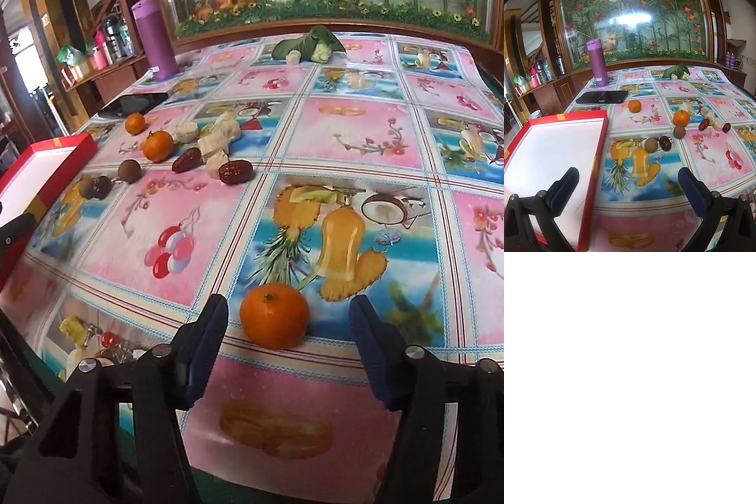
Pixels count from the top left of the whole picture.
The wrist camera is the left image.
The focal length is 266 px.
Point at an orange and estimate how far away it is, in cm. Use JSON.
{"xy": [274, 315], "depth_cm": 11.0}
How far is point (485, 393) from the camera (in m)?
0.048
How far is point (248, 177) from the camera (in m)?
0.218
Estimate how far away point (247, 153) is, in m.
0.242
